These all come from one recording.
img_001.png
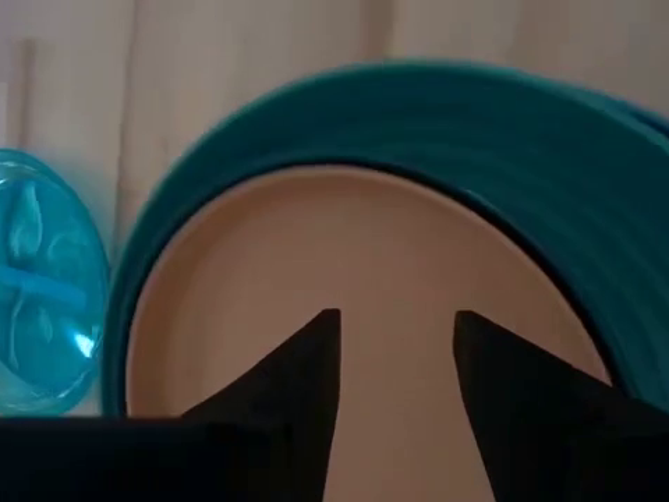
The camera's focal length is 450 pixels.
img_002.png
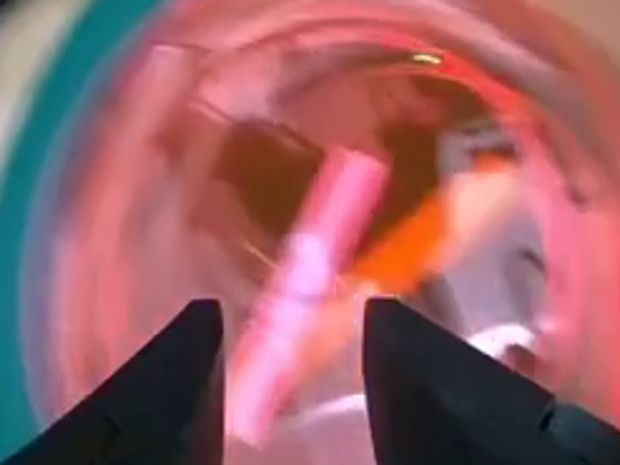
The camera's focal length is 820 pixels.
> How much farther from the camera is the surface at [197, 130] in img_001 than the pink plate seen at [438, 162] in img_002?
4.0 cm
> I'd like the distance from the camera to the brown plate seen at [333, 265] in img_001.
Around 17.1 cm
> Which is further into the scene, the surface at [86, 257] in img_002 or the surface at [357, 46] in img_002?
The surface at [86, 257] in img_002
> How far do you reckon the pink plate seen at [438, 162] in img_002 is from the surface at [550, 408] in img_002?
Around 11.1 cm
